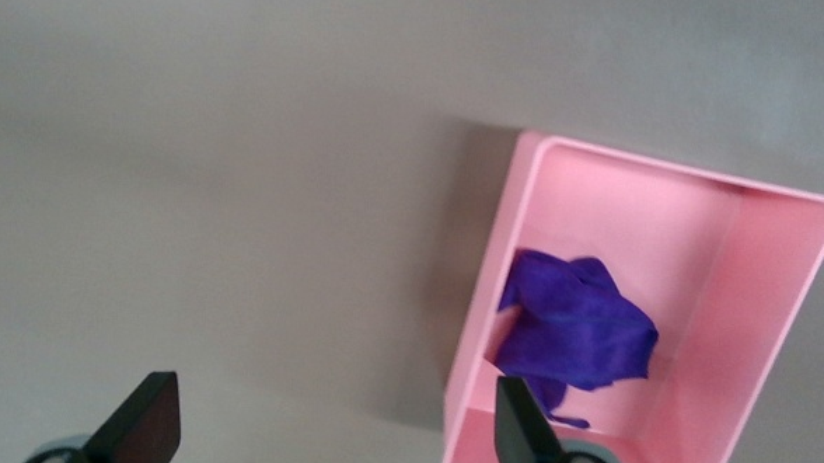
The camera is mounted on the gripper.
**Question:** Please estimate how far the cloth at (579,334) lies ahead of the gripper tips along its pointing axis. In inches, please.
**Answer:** 13.3 inches forward.

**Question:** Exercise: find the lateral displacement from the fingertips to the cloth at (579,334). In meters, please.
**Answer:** Looks like 0.205 meters right.

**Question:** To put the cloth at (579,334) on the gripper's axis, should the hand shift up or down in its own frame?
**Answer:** You'd move down.

